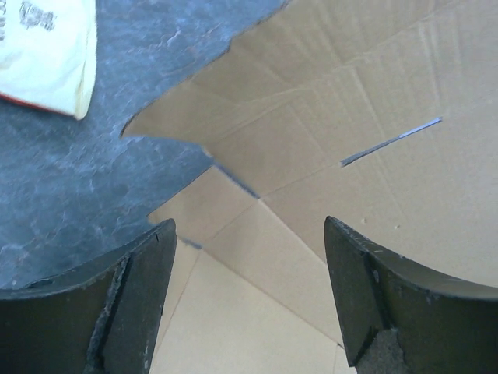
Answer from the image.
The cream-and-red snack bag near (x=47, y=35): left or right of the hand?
left
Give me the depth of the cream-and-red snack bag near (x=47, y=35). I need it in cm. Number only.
26.8
